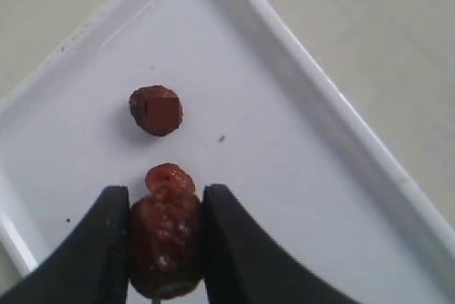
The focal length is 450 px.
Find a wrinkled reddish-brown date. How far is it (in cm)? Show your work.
Position in the image: (166, 230)
Opposite edges: (129, 231), (201, 231)
Size in pixels = 201 - 129 = 72 px
True size ≈ 1.7 cm
Depth = focal length × true size / size in pixels = 450 × 1.7 / 72 = 10.6 cm
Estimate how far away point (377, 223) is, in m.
0.200
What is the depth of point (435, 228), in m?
0.189
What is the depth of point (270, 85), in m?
0.213
